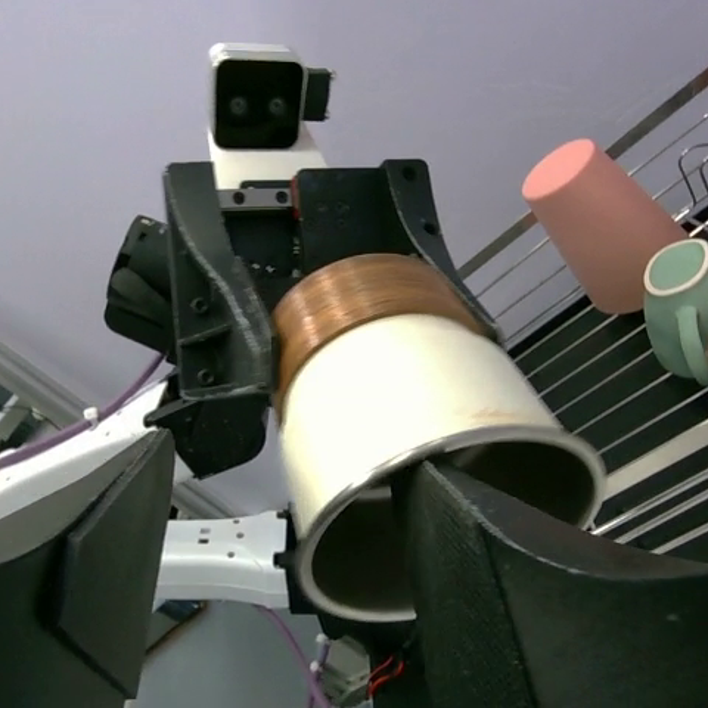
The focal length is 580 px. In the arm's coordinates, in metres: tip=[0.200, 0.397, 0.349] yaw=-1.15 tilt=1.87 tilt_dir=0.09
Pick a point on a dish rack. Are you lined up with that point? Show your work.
Dish rack: pixel (665, 487)
Spot straight below the gripper: (293, 446)
Offset right in the image ≈ 0.068 m
Offset up in the image ≈ 0.157 m (measured in the arm's xy plane; from this camera angle, the point appears below the landing spot)
Image right, in the arm's axes = (cos(yaw), sin(yaw)) = (cos(-1.15), sin(-1.15)) = (0.408, -0.913)
Image up, in the arm's axes = (-sin(yaw), cos(yaw)) = (0.913, 0.408)
Move = offset right * image right + offset up * image up = 0.068 * (0.408, -0.913) + 0.157 * (0.913, 0.408) = (0.171, 0.002) m
New position = tip + move = (0.200, 0.397) + (0.171, 0.002) = (0.371, 0.399) m
Distance to move = sqrt(0.171^2 + 0.002^2) = 0.171 m
Lined up (within 0.02 m)? 0.171 >= 0.02, so no
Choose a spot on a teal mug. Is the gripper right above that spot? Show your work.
Teal mug: pixel (692, 276)
Spot straight below the gripper: (293, 446)
Offset right in the image ≈ 0.166 m
Offset up in the image ≈ 0.222 m
Image right, in the arm's axes = (cos(yaw), sin(yaw)) = (cos(-1.15), sin(-1.15)) = (0.408, -0.913)
Image up, in the arm's axes = (-sin(yaw), cos(yaw)) = (0.913, 0.408)
Move = offset right * image right + offset up * image up = 0.166 * (0.408, -0.913) + 0.222 * (0.913, 0.408) = (0.270, -0.061) m
New position = tip + move = (0.200, 0.397) + (0.270, -0.061) = (0.470, 0.336) m
Distance to move = sqrt(0.270^2 + (-0.061)^2) = 0.277 m
Lined up (within 0.02 m)? 0.277 >= 0.02, so no
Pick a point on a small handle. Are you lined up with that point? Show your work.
Small handle: pixel (689, 331)
Spot straight below the gripper: (293, 446)
Offset right in the image ≈ 0.140 m
Offset up in the image ≈ 0.201 m
Image right, in the arm's axes = (cos(yaw), sin(yaw)) = (cos(-1.15), sin(-1.15)) = (0.408, -0.913)
Image up, in the arm's axes = (-sin(yaw), cos(yaw)) = (0.913, 0.408)
Move = offset right * image right + offset up * image up = 0.140 * (0.408, -0.913) + 0.201 * (0.913, 0.408) = (0.241, -0.046) m
New position = tip + move = (0.200, 0.397) + (0.241, -0.046) = (0.441, 0.351) m
Distance to move = sqrt(0.241^2 + (-0.046)^2) = 0.245 m
Lined up (within 0.02 m)? 0.245 >= 0.02, so no
